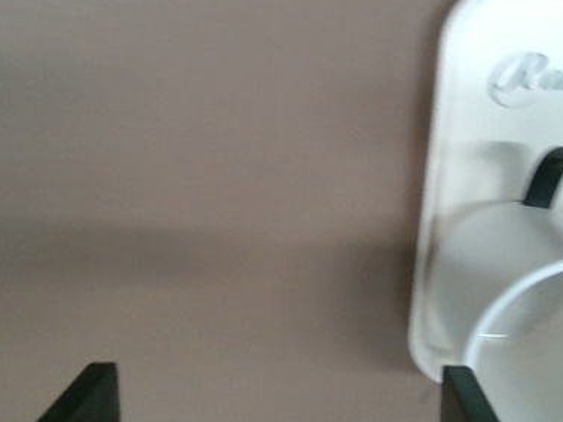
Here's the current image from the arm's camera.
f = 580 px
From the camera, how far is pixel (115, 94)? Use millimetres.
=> approximately 286mm
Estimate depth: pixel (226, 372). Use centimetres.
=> approximately 33.7cm
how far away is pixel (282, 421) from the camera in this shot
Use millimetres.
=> approximately 347mm
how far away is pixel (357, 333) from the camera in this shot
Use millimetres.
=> approximately 328mm
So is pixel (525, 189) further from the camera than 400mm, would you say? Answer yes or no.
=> no
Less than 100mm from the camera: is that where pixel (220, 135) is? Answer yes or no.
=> no
